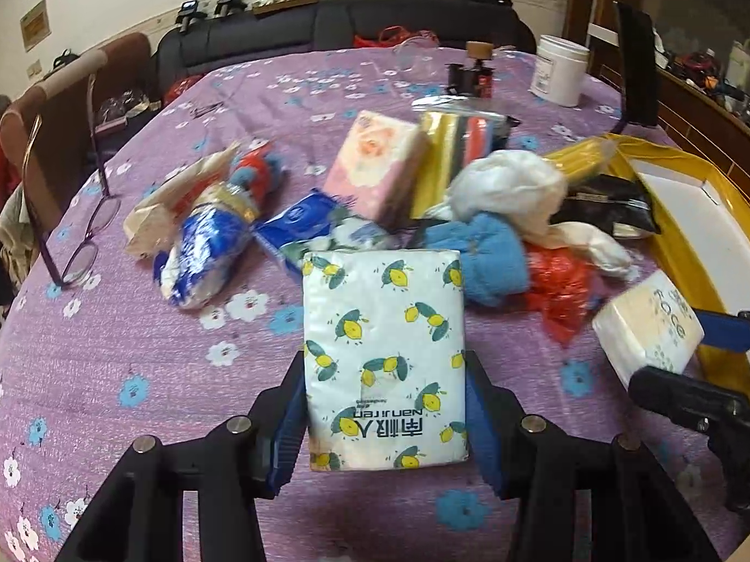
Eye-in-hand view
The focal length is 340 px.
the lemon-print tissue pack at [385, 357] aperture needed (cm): 5
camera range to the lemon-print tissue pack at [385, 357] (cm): 10
